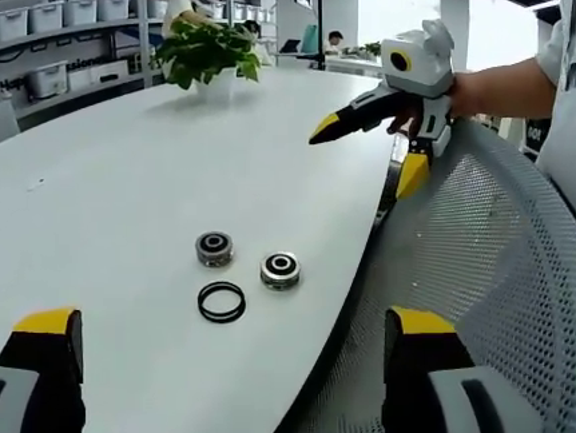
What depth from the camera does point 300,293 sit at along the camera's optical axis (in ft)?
0.935

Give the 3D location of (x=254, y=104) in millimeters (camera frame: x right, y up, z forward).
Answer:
(-106, 370, 886)

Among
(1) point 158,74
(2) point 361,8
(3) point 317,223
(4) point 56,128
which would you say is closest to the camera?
(3) point 317,223

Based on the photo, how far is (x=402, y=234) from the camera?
0.329 meters

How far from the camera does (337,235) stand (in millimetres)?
365

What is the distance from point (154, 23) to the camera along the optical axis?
203.8cm

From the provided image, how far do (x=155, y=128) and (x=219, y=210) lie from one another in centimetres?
44.3

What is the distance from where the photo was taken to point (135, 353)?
20.5cm

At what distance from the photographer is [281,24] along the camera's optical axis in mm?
4802

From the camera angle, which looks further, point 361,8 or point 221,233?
point 361,8

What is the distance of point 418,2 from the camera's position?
3.793 metres

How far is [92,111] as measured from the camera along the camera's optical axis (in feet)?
2.825

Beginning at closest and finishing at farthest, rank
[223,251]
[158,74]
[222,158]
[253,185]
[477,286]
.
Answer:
[477,286] → [223,251] → [253,185] → [222,158] → [158,74]

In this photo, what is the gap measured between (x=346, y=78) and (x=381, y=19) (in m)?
4.229

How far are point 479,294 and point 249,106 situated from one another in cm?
85.5

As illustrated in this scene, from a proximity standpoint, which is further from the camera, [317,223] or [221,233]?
[317,223]

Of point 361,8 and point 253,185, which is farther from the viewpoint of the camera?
point 361,8

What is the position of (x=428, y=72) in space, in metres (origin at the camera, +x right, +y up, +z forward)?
(0.150, 0.140, 0.239)

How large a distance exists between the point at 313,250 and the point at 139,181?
0.322 m

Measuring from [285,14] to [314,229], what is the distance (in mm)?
5943

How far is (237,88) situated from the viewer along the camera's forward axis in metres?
1.122

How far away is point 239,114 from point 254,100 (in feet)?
0.602

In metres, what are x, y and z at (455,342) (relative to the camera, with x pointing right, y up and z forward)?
(0.061, -0.046, 0.082)
